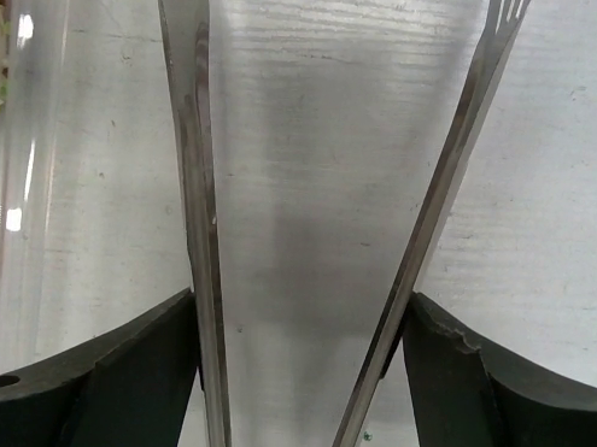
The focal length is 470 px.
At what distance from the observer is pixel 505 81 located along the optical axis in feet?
0.456

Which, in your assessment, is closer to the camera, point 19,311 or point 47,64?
point 47,64

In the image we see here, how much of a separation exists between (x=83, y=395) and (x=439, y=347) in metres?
0.071

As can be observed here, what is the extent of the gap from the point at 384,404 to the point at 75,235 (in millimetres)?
128

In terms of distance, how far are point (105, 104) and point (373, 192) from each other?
0.089m

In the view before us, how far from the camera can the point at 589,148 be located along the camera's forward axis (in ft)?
0.467

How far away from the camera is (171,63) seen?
145 millimetres

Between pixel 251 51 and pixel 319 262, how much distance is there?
0.230ft

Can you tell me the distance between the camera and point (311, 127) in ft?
0.487

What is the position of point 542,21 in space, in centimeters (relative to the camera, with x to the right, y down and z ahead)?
(7.0, -5.8, 13.4)

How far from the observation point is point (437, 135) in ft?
0.478

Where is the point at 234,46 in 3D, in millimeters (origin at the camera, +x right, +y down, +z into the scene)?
(-19, -52, 143)

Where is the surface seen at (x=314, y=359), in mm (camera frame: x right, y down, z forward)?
(6, 51, 173)

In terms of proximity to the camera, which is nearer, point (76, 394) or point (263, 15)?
point (76, 394)

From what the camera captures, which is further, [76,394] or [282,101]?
[282,101]

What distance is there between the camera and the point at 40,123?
0.155 meters

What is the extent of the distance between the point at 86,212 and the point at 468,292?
0.134 metres

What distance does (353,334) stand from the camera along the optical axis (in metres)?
0.169

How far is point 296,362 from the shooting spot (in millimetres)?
174

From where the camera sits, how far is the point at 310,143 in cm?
15.0

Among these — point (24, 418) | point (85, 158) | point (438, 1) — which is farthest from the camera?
point (85, 158)

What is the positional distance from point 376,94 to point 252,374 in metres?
0.110

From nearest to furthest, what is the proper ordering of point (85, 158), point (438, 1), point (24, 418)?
point (24, 418)
point (438, 1)
point (85, 158)
